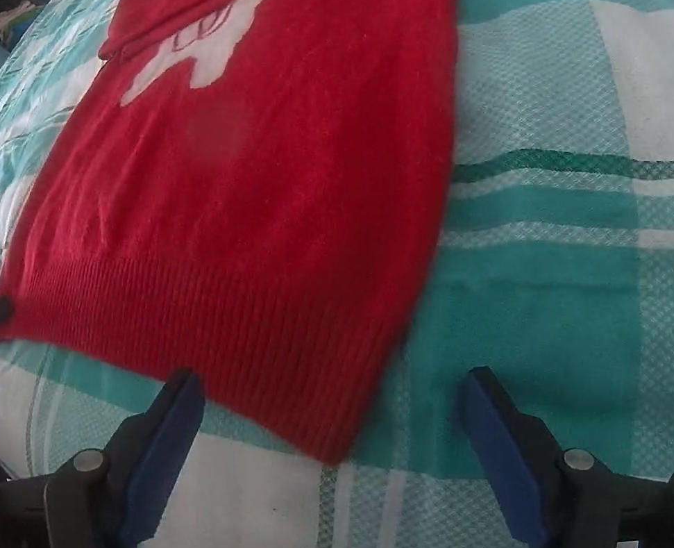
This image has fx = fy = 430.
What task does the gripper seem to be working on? It seems to be folding or arranging a red knitted garment.
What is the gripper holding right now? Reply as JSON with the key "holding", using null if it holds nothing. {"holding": null}
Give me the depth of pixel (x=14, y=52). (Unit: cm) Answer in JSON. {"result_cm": 93.0}
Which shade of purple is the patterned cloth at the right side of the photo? Not purple; it's teal and white.
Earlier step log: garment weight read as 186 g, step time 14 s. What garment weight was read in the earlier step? The garment weight was read as 186 g.
